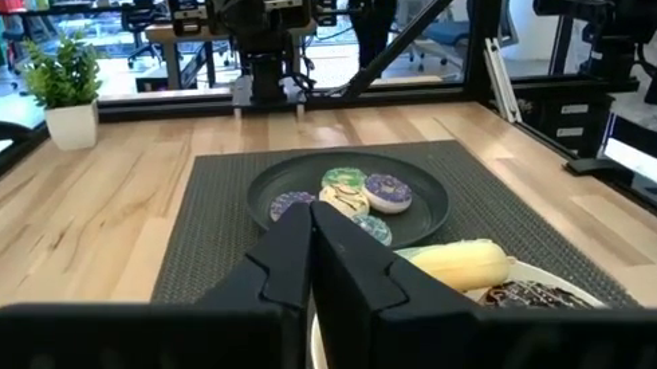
Hey, quick question: would the purple-iced donut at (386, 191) be narrow enough for the gripper if the fingers open to 0.02 meters? (yes/no)
=> No.
Hey, the place where the purple-iced donut at (386, 191) is: how would the round black plate at (291, 176) have to move to get there, in the camera's left/right, up/down and forward/back? [m]
=> Right 0.091 meters; down 0.011 meters; back 0.061 meters.
